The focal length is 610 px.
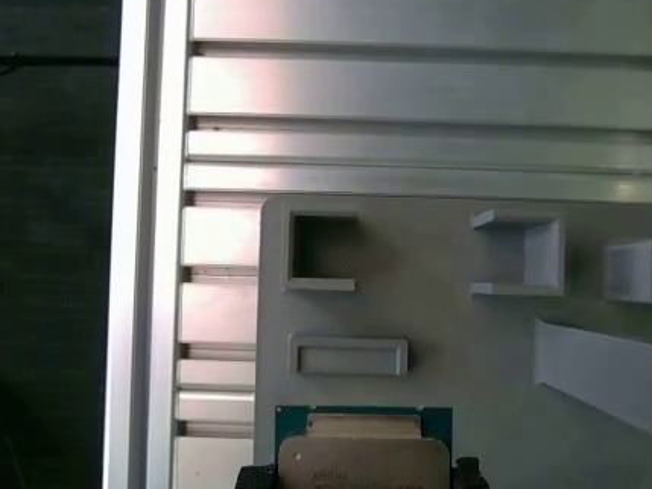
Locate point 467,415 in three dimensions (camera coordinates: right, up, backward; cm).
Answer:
(7.1, -8.6, -30.3)

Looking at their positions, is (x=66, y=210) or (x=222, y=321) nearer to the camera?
(x=222, y=321)

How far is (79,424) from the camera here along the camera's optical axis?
1140 millimetres

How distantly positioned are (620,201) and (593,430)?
119 millimetres

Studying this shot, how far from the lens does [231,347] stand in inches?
12.33

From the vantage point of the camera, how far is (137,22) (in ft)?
1.050

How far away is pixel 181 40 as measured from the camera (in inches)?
12.59

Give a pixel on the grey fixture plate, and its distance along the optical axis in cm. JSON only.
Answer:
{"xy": [450, 337], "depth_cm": 30.5}

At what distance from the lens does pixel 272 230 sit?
310 millimetres

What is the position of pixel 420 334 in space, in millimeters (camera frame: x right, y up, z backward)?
(48, -46, -305)

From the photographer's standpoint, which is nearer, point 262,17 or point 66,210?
point 262,17

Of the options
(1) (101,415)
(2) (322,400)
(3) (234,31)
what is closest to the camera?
(2) (322,400)

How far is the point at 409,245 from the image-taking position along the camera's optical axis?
30.8 cm

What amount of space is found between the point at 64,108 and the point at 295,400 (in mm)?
1073

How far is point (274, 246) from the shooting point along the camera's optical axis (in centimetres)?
30.9

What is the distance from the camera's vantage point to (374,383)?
303 millimetres

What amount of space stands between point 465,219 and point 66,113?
1.079m

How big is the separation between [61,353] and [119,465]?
0.936 metres
